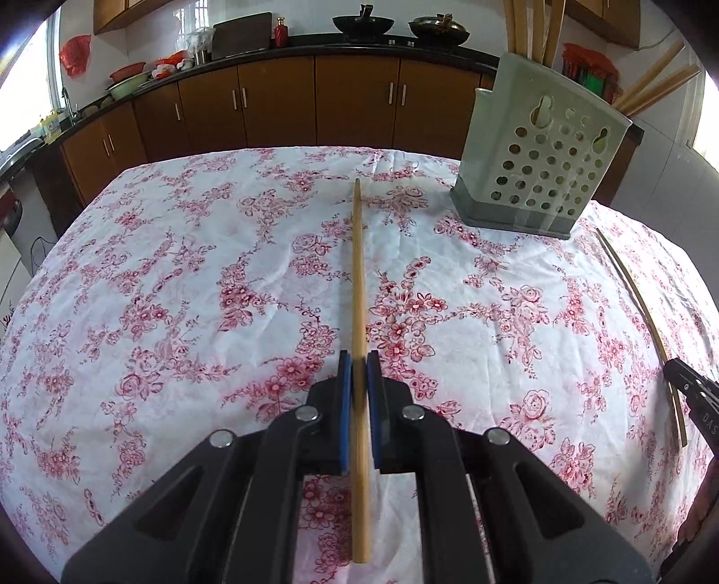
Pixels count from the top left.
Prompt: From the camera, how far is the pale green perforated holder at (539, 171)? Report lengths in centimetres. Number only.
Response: 16.1

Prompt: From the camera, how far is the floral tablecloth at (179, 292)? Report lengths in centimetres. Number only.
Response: 14.9

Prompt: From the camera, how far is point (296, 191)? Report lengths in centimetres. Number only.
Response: 22.3

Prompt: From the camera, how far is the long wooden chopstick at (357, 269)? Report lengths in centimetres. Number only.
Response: 16.2

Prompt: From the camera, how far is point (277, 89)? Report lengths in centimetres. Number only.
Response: 97.6

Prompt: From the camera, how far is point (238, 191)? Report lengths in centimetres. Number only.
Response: 22.3

